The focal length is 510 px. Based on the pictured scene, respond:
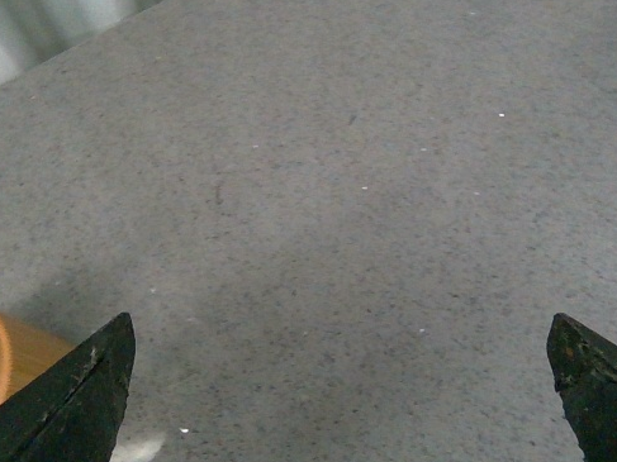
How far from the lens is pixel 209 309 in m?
0.348

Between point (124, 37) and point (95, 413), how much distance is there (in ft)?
1.496

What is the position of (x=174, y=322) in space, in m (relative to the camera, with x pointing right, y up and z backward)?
(-0.092, -0.062, -0.344)

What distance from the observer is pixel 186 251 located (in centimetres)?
36.7

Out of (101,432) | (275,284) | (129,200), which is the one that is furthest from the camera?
(129,200)

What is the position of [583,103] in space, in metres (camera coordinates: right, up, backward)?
(0.230, 0.107, -0.425)

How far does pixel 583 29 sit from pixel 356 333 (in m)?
0.356

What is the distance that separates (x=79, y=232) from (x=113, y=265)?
1.60 inches

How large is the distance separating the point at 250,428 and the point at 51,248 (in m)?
0.196

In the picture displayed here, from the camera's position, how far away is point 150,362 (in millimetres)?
332

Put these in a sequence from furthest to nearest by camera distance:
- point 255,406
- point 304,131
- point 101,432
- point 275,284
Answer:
1. point 304,131
2. point 275,284
3. point 255,406
4. point 101,432

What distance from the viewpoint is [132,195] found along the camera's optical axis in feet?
1.269

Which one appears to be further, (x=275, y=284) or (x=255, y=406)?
(x=275, y=284)

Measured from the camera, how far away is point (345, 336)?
34.1 centimetres

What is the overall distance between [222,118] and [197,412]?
23.2cm

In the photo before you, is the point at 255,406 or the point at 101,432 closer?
the point at 101,432

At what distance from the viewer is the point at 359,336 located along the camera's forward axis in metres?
0.341

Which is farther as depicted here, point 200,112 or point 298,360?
point 200,112

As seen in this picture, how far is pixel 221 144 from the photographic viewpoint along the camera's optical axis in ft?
1.338

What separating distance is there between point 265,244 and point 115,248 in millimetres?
111

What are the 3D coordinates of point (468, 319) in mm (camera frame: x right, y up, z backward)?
(107, -60, -346)

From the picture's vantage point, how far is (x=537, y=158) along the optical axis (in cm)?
40.0

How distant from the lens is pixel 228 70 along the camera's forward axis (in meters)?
0.443
